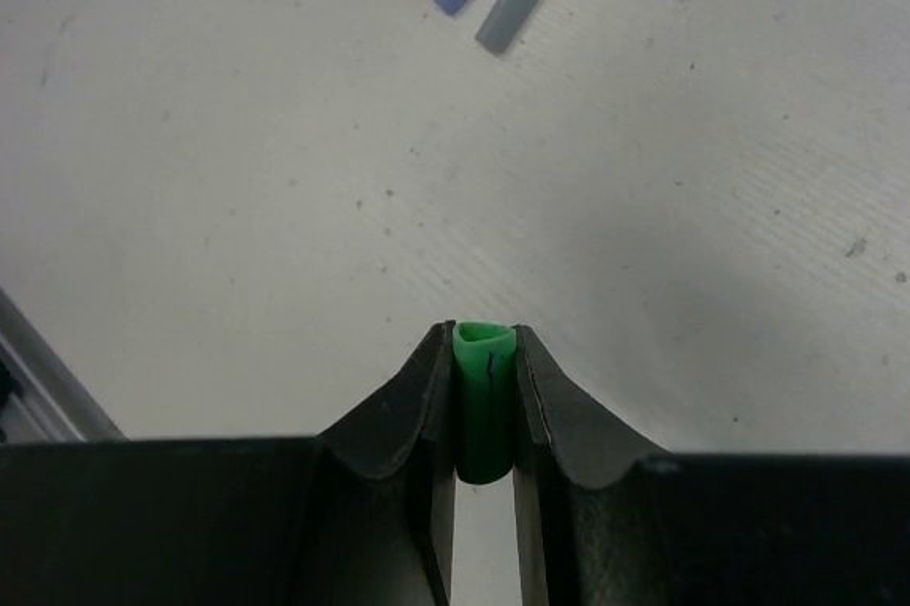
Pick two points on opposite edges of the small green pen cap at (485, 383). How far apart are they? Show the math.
True size ≈ 3.2 cm
Edge pixels: (485, 323), (485, 483)
Size in the image = 483 - 323 = 160 px
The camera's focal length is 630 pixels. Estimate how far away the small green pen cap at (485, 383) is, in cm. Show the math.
Distance = focal length · true size / size in the image = 630 · 3.2 / 160 = 12.6 cm
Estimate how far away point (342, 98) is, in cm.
26.8
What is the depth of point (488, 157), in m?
0.24
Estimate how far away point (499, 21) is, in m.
0.23
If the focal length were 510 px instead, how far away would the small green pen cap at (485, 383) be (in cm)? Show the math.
Distance = focal length · true size / size in the image = 510 · 3.2 / 160 = 10.2 cm
